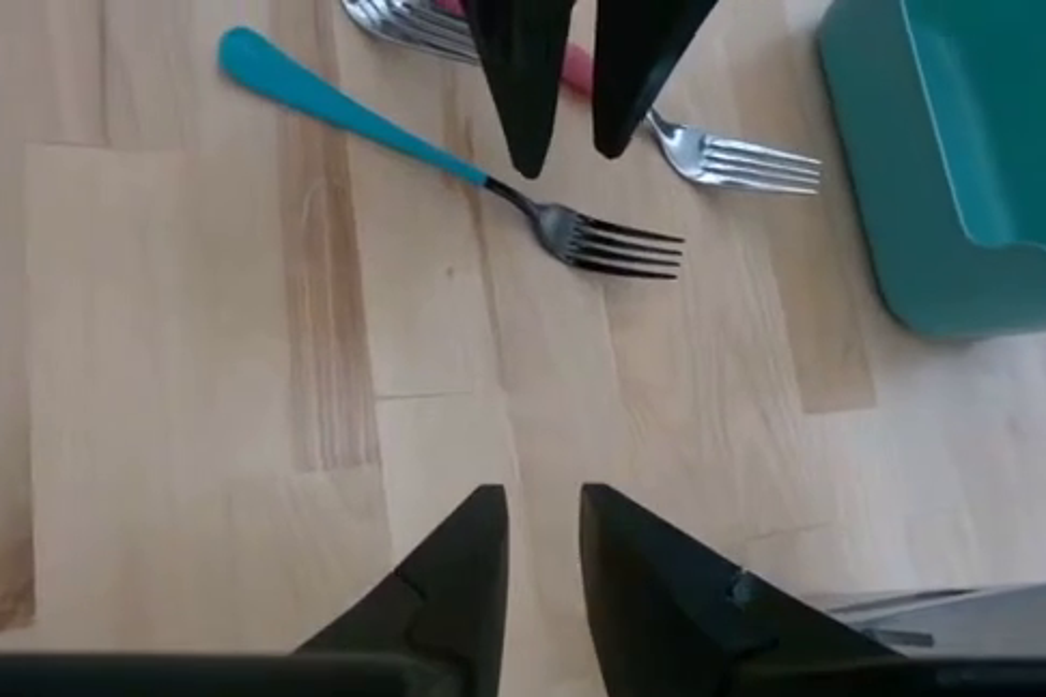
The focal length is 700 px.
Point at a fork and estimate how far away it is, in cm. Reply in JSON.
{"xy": [610, 248], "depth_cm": 26.5}
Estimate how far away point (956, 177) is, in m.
0.37
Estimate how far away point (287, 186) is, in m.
0.22
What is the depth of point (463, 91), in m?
0.26
